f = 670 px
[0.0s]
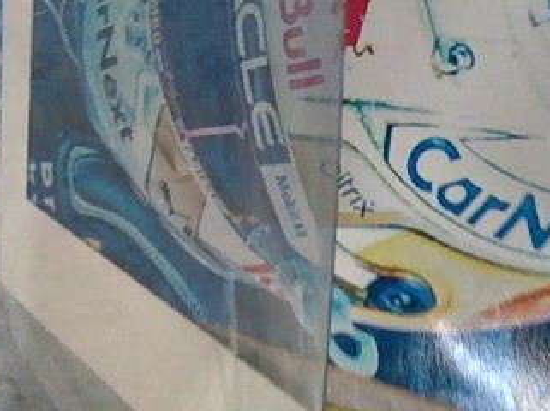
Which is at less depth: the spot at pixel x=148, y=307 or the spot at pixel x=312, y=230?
The spot at pixel x=312, y=230

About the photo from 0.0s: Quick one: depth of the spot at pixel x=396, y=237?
About 14.8 cm

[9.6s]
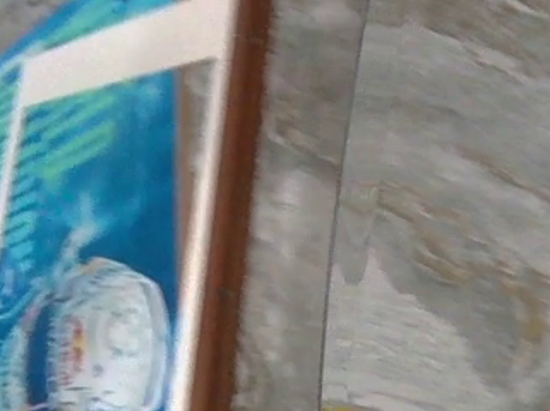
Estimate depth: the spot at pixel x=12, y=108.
About 63.0 cm

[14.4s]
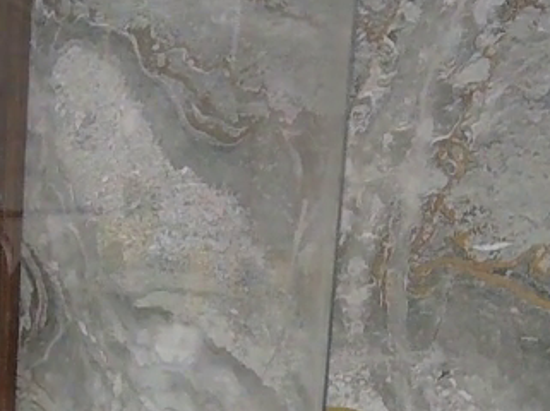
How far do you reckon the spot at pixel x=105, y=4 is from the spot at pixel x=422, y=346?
About 20.3 cm

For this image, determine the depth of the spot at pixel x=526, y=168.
About 17.6 cm

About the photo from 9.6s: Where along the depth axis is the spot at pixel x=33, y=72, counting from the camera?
About 61.8 cm

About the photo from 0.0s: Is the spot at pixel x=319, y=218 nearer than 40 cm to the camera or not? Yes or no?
Yes

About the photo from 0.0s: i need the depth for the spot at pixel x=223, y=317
About 19.6 cm

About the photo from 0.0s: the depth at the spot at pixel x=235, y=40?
About 17.4 cm

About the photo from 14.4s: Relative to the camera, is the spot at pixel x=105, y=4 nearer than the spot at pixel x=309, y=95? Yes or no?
No

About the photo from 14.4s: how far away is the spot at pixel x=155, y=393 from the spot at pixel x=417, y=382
About 10.9 cm

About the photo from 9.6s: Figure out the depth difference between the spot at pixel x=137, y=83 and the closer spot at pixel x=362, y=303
About 17.3 cm

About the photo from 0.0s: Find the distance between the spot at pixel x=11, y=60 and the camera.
About 26.8 cm

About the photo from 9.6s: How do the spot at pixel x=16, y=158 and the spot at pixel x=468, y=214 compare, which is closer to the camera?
The spot at pixel x=468, y=214

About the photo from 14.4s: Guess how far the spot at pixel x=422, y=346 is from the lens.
About 19.0 cm

